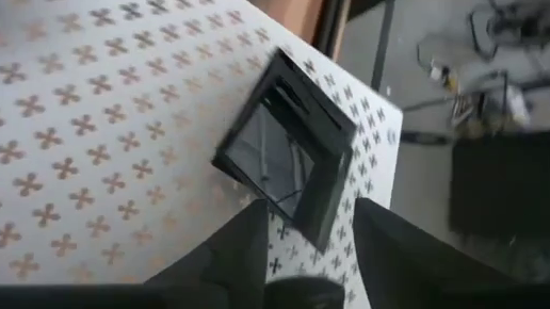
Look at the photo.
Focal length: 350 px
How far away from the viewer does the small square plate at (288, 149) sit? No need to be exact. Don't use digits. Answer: fifteen centimetres
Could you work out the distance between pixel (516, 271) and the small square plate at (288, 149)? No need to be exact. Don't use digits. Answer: two hundred ninety centimetres
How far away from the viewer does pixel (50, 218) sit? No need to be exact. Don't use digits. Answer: eleven centimetres
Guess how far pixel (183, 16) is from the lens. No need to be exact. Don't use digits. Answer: fifteen centimetres
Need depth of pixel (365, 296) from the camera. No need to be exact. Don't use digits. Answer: twenty centimetres
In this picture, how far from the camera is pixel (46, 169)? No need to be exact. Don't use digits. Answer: eleven centimetres
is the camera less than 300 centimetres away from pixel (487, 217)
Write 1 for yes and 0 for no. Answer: 1
